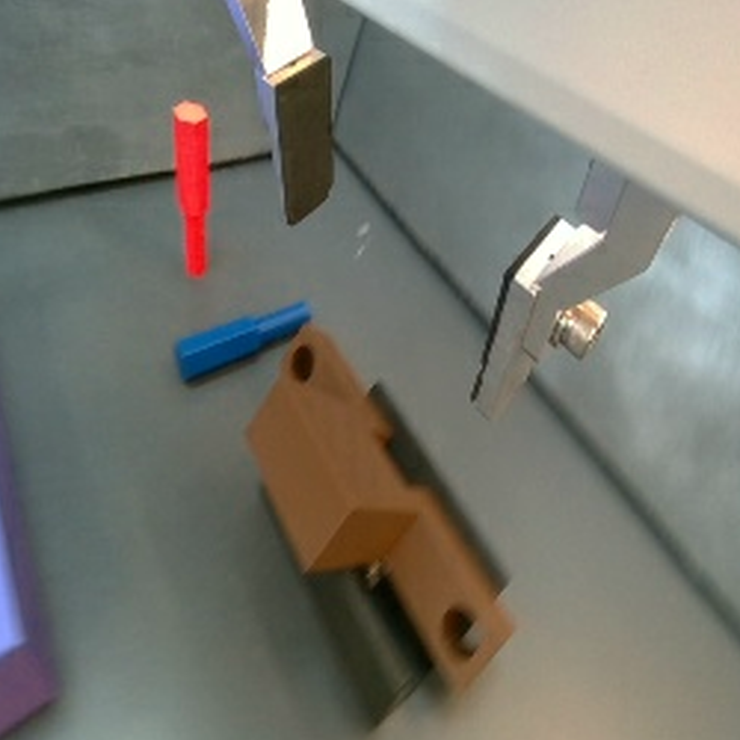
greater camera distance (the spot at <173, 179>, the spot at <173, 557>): spot at <173, 179>
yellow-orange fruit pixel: No yellow-orange fruit in view
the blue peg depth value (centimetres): 32
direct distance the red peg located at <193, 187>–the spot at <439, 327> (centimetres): 21
